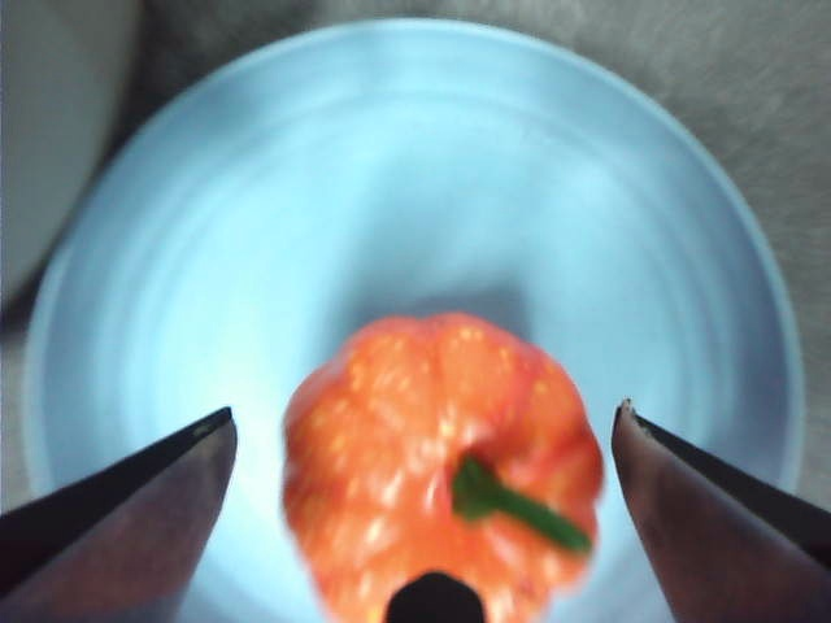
Q: How far are the gripper fingertips from the stem?
A) 0.2 inches
B) 0.9 inches
C) 0.1 inches
D) 0.5 inches
A: B) 0.9 inches
Q: For a straight-on approach to the plate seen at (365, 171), what lateral and vertical repositioning does the gripper need first?
A) left: 0.7 inches / down: 1.9 inches
B) left: 0.7 inches / up: 1.9 inches
A: B) left: 0.7 inches / up: 1.9 inches
Q: Work out how far the plate is from the camera's viewpoint.
A) 3.7 inches
B) 6.9 inches
A: B) 6.9 inches
